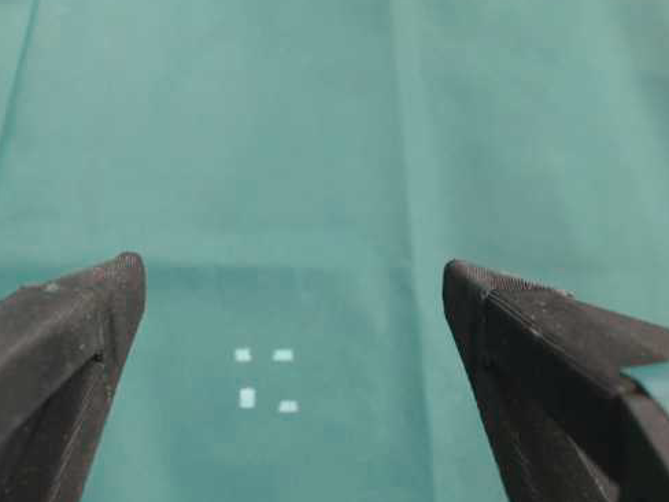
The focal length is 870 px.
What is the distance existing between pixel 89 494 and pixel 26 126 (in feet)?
0.76

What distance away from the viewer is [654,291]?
19.26 inches

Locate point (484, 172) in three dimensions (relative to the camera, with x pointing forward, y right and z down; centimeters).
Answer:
(52.6, 9.0, -4.7)

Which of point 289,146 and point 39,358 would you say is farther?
point 289,146

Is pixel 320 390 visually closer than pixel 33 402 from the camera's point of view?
No

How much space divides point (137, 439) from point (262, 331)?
0.277ft

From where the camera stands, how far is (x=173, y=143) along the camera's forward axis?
0.52m

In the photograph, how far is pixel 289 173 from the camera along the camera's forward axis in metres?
0.51

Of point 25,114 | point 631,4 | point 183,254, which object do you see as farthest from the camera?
point 631,4

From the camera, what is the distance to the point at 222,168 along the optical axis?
51.2 cm

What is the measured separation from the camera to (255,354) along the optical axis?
44.6 centimetres

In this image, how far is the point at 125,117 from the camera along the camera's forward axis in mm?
527

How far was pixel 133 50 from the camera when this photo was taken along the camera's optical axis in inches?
21.98

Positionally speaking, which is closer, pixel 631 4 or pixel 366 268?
pixel 366 268

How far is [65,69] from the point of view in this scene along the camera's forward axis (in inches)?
21.46

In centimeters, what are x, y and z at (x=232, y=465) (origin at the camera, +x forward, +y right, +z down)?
(41.3, -4.8, 10.2)

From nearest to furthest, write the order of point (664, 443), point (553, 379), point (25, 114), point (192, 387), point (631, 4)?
point (664, 443) < point (553, 379) < point (192, 387) < point (25, 114) < point (631, 4)

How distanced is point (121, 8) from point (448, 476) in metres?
0.37

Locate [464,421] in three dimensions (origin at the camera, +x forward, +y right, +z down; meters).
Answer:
(0.436, 0.064, 0.084)

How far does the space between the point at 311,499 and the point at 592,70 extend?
0.34 meters

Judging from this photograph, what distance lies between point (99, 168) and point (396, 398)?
0.22m

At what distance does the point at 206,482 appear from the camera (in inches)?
16.06

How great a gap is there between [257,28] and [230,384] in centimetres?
25.9
